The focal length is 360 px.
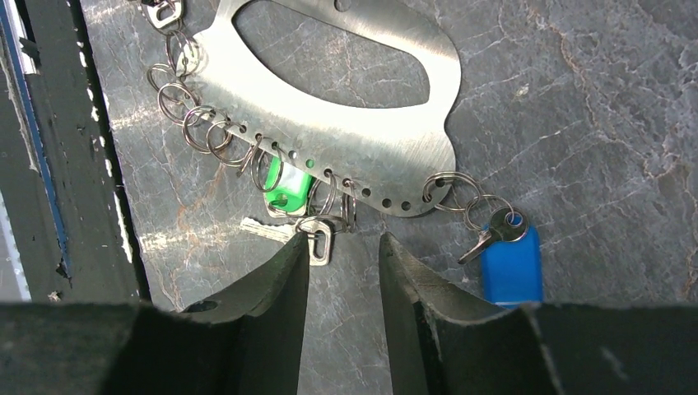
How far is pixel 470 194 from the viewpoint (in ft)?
0.485

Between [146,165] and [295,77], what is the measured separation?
0.110 m

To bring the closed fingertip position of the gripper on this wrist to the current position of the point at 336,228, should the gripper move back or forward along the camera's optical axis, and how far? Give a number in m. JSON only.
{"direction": "forward", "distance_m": 0.023}

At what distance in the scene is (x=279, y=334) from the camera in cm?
8.2

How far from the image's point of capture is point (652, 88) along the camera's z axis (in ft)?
0.397

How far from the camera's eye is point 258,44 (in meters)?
0.171

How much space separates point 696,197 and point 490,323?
5.19 inches

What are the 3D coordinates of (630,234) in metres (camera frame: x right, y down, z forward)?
(0.104, 0.013, 0.130)

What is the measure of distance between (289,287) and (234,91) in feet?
0.387

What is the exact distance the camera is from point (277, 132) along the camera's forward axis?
17.0 cm

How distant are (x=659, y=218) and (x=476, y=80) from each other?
0.270ft

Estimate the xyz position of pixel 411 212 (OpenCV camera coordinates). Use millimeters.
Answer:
(28, 6, 154)

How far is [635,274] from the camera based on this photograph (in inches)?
5.17

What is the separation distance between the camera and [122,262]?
0.754 feet

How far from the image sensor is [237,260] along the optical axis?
0.197m

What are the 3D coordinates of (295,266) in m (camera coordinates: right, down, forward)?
(-0.015, 0.020, 0.107)

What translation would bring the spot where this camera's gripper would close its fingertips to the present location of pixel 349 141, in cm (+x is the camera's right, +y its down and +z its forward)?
(0.3, -4.2, 1.0)

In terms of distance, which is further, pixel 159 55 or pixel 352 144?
pixel 159 55

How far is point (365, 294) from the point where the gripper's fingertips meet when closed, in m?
0.038

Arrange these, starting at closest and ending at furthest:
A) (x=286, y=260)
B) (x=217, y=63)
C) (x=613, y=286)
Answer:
1. (x=286, y=260)
2. (x=613, y=286)
3. (x=217, y=63)

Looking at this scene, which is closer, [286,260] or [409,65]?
[286,260]

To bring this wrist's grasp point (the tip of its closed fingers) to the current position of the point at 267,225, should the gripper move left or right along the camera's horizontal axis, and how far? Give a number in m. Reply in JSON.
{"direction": "left", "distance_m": 0.040}

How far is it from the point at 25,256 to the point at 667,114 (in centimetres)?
38.3

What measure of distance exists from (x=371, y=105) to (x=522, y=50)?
0.203 feet

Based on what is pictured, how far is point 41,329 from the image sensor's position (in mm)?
33

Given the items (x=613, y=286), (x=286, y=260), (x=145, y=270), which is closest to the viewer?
(x=286, y=260)
